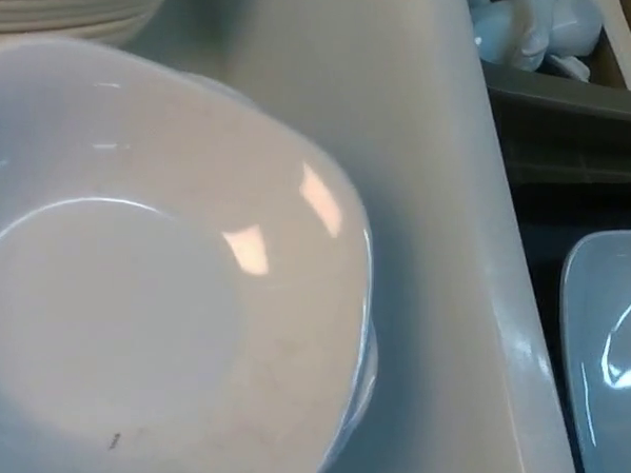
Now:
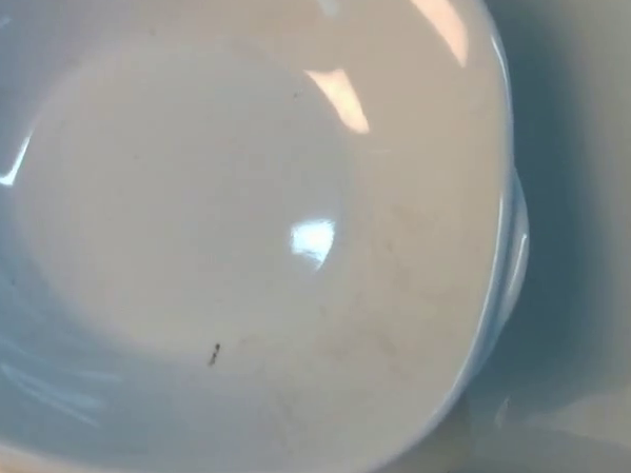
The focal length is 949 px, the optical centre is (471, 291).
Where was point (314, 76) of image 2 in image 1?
[225, 235]
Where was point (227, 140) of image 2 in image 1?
[149, 272]
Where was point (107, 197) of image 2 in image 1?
[50, 300]
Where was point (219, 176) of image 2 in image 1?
[140, 298]
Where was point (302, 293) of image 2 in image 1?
[195, 394]
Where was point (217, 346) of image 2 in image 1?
[117, 435]
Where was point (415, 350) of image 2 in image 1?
[285, 442]
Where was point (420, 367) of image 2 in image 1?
[289, 454]
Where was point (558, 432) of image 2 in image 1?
out of view
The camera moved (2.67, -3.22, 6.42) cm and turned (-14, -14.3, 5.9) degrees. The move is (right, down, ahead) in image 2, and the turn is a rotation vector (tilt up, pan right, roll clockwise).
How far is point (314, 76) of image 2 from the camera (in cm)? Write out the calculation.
In image 1: (225, 235)
Lens distortion: small
Without the rotation = (225, 235) rotated by (14, 14.3, -5.9) degrees = (446, 13)
Parallax in x = 446 - 314 = 132 px
Pixels from centre = 446 - 471 = -25 px
Depth = (focal length · move right - pixels from centre · move ahead) / parallax = (949 · 2.67 - (-25) · 6.42) / 132 = (2533.83 - (-160.5)) / 132 = 2694.33 / 132 = 20.4 cm
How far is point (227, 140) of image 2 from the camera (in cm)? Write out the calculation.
In image 1: (149, 272)
Lens distortion: small
Without the rotation = (149, 272) rotated by (14, 14.3, -5.9) degrees = (380, 62)
Parallax in x = 380 - 227 = 153 px
Pixels from centre = 380 - 471 = -91 px
Depth = (focal length · move right - pixels from centre · move ahead) / parallax = (949 · 2.67 - (-91) · 6.42) / 153 = (2533.83 - (-584.22)) / 153 = 3118.05 / 153 = 20.4 cm
